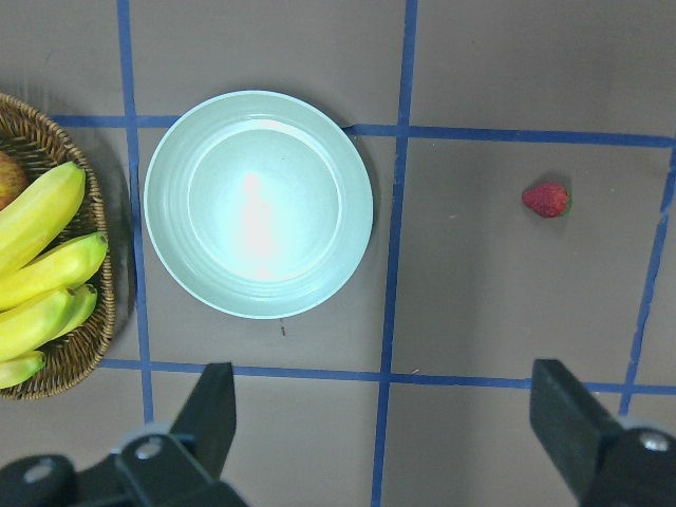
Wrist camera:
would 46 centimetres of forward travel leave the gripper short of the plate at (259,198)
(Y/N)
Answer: N.
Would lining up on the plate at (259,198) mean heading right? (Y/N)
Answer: N.
